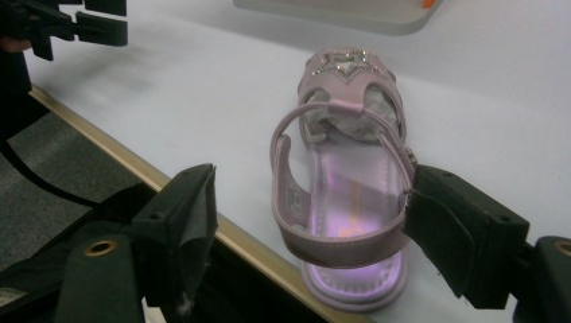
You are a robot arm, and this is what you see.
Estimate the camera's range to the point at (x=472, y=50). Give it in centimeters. 24.3 cm
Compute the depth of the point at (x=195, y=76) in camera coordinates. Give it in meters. 0.294 m
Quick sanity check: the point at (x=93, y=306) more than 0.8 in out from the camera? yes
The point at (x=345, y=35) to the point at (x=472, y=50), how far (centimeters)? 11.1 cm
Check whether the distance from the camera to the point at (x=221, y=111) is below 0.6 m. yes
